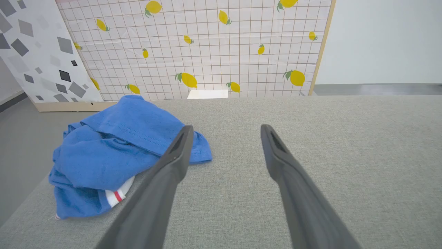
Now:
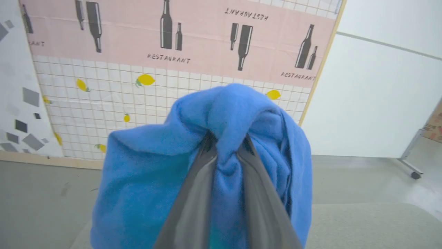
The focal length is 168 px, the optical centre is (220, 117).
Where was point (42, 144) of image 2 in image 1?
[84, 91]
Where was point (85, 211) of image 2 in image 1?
hidden
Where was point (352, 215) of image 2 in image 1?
[379, 98]
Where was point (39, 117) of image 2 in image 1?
[76, 64]
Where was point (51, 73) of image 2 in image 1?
[75, 18]
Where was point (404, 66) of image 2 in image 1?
out of view
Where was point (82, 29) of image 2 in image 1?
out of view
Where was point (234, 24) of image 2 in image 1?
out of view
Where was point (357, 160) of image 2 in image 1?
[407, 90]
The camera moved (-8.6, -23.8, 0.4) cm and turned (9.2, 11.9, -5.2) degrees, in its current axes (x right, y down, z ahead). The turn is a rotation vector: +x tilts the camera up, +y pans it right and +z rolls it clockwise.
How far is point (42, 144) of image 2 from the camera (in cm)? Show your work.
In image 1: (84, 91)
Lens distortion: too large to triangulate
Depth by eye: about 83.0 cm
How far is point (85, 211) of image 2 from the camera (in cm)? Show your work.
In image 1: hidden, so can't triangulate
Depth by eye: about 73.1 cm
